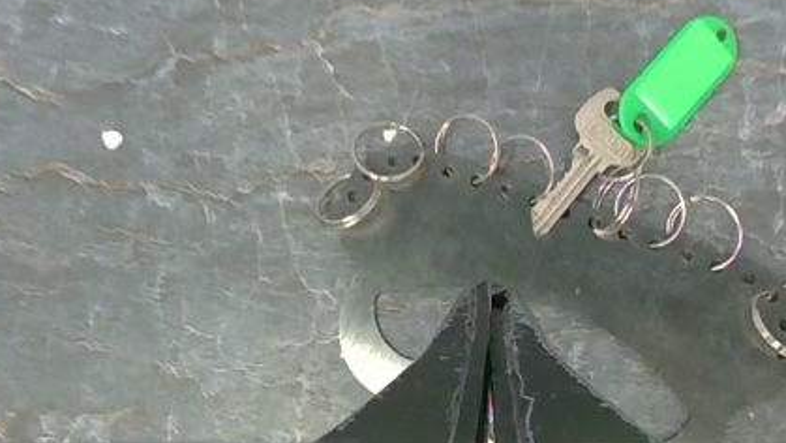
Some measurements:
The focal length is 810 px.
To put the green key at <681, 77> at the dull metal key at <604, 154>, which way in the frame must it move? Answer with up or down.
Down

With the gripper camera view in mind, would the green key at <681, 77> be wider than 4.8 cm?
No

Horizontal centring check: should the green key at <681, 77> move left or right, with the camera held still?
Left

